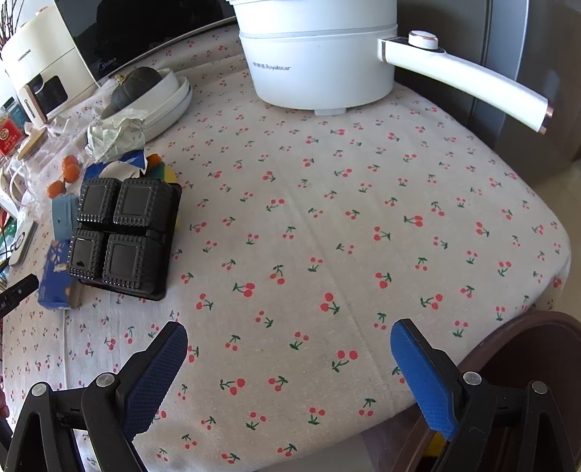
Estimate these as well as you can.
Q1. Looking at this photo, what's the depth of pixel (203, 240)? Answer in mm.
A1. Along the camera's viewing axis, pixel (203, 240) is 242 millimetres out.

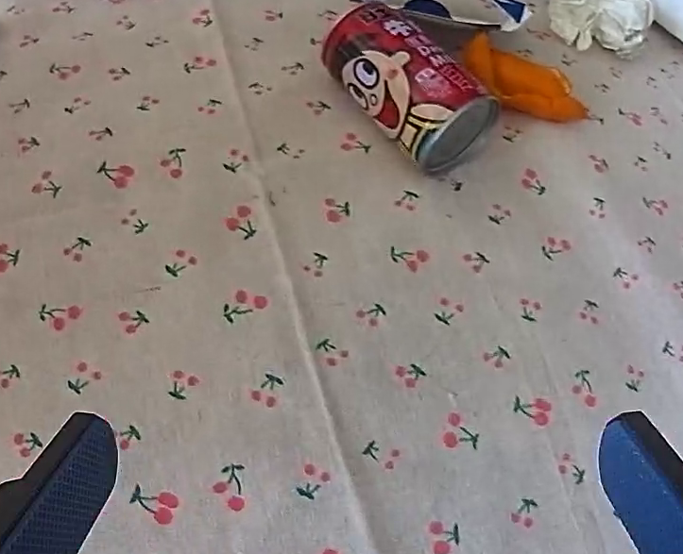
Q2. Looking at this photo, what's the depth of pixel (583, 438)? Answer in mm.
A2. Along the camera's viewing axis, pixel (583, 438) is 226 millimetres out.

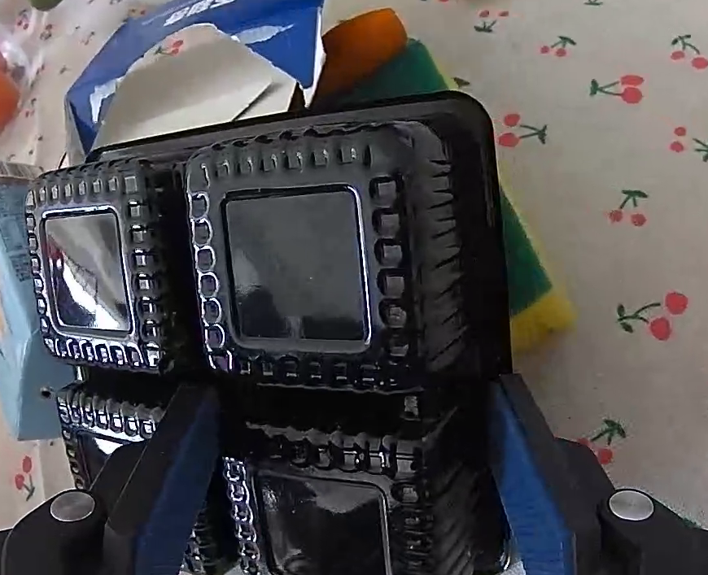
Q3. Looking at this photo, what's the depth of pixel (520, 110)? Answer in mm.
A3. Along the camera's viewing axis, pixel (520, 110) is 179 millimetres out.

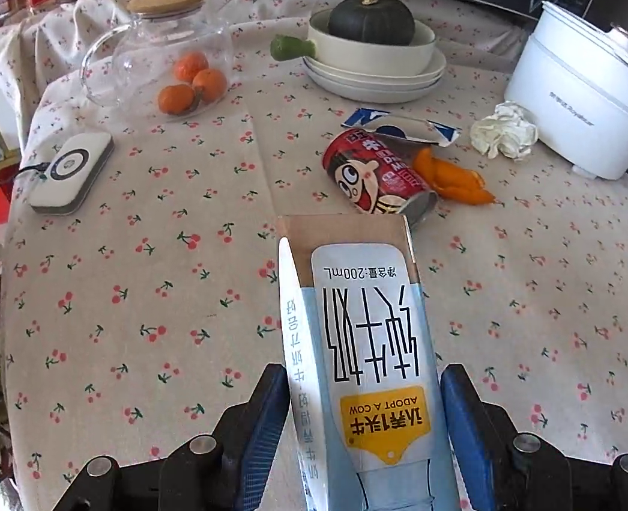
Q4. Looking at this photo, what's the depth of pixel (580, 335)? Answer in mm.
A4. Along the camera's viewing axis, pixel (580, 335) is 235 millimetres out.

